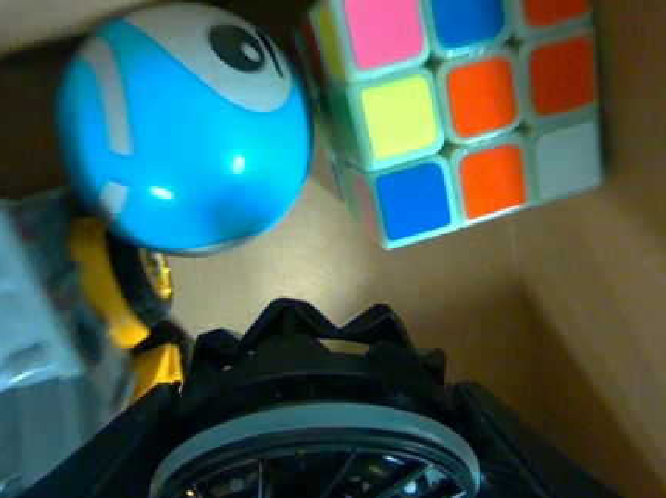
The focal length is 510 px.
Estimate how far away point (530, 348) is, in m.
0.19
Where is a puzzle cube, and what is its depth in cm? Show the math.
Pixel: (404, 193)
Edge pixels: (396, 166), (410, 242)
Size in the image = sqrt((410 - 396)^2 + (242 - 166)^2) = 77 px
True size ≈ 1.7 cm
Distance = focal length * true size / size in the image = 510 * 1.7 / 77 = 11.3 cm
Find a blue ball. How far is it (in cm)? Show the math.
Pixel: (187, 143)
Edge pixels: (138, 10), (229, 246)
Size in the image = sqrt((229 - 138)^2 + (246 - 10)^2) = 253 px
True size ≈ 5.4 cm
Distance = focal length * true size / size in the image = 510 * 5.4 / 253 = 10.9 cm
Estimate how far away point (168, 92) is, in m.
0.10
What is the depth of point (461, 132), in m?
0.11
